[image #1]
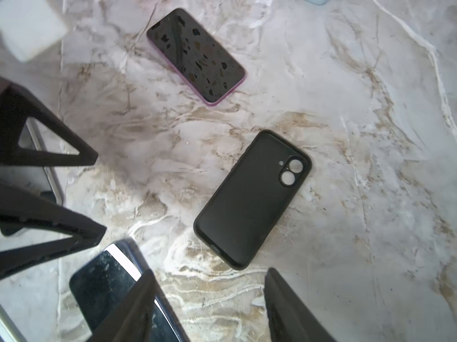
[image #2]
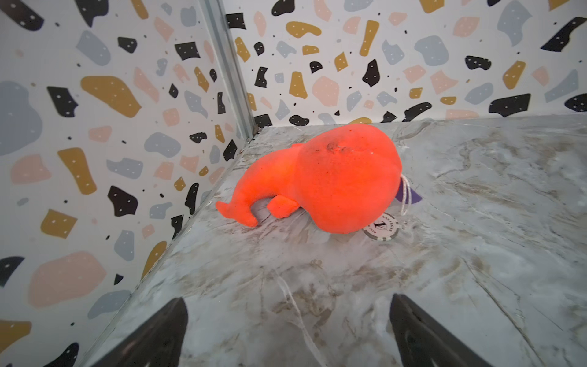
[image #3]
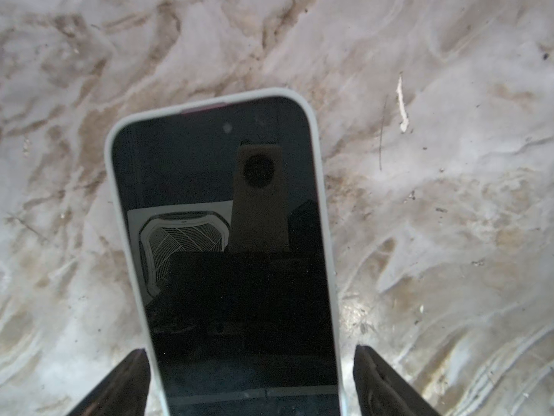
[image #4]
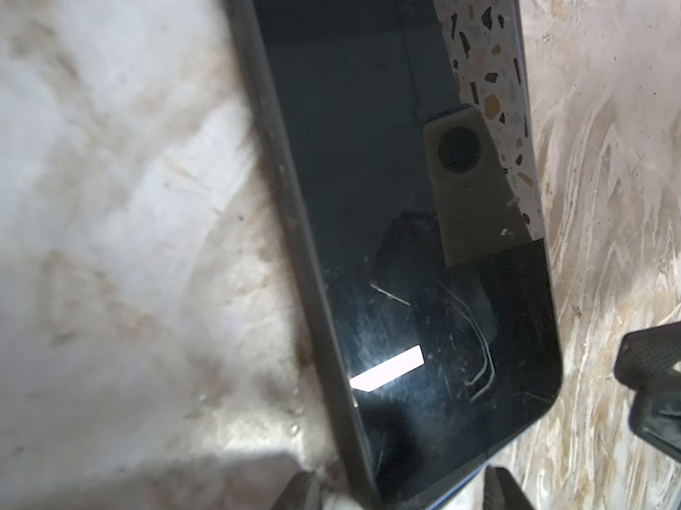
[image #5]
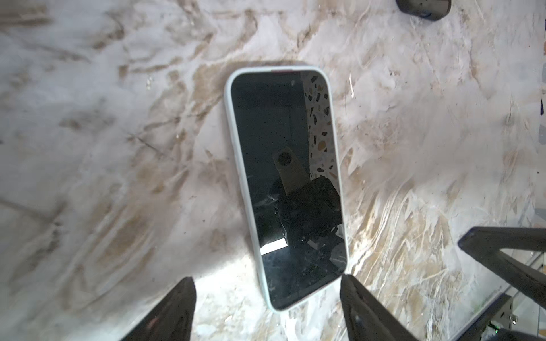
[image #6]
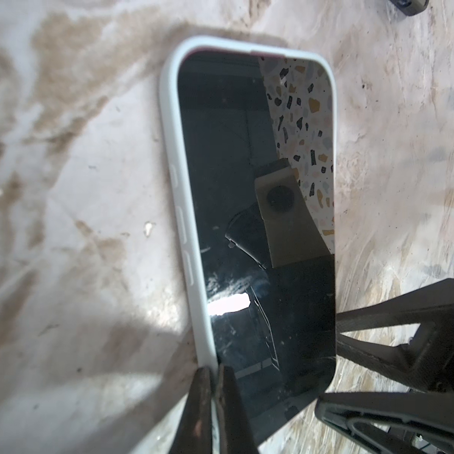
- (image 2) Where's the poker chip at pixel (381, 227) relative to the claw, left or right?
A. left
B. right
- B
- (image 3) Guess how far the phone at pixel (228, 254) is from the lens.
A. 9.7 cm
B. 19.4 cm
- A
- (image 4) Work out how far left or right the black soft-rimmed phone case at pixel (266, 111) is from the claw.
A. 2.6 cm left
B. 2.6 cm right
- A
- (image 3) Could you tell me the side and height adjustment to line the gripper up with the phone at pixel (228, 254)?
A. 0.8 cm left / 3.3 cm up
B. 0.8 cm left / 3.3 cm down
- A
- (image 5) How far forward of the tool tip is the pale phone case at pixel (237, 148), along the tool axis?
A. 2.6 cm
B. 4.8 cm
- B
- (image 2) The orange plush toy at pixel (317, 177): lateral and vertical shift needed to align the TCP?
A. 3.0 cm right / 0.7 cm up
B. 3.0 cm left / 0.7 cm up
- A
